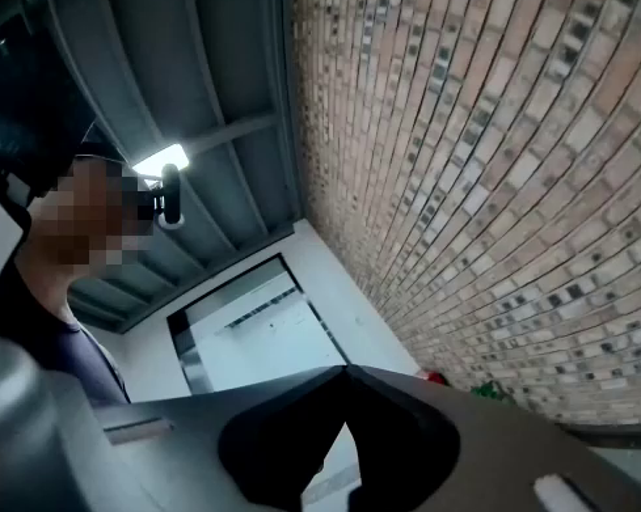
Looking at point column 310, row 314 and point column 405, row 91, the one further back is point column 310, row 314.
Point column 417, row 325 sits 1.30 m from the camera.
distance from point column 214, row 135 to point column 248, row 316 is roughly 2.03 m
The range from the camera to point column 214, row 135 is 1.37 m.
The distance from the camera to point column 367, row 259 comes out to 1.55 m.
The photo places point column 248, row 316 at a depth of 2.46 m.
